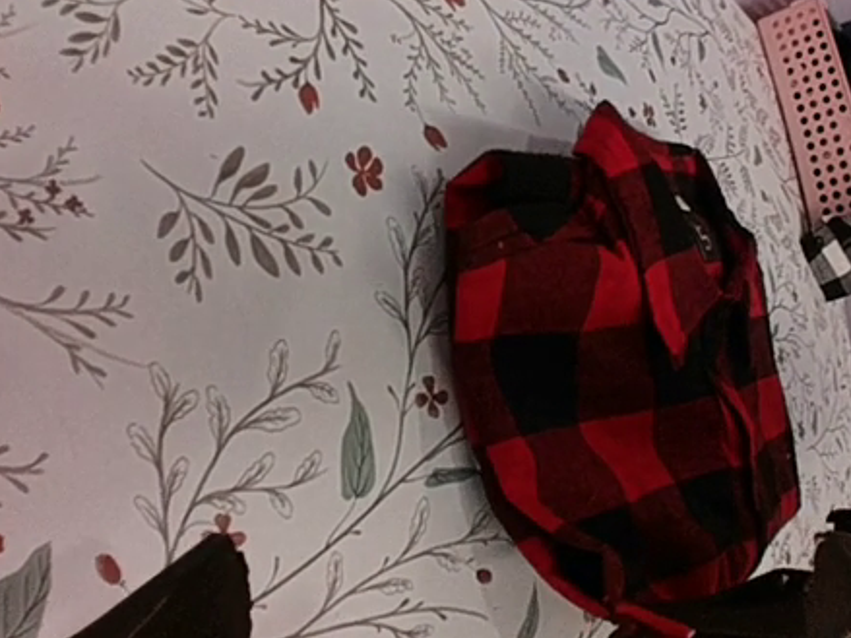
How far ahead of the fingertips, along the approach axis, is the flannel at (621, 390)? 14.1 cm.
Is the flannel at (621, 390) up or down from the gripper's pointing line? Down.
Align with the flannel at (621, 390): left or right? Right.
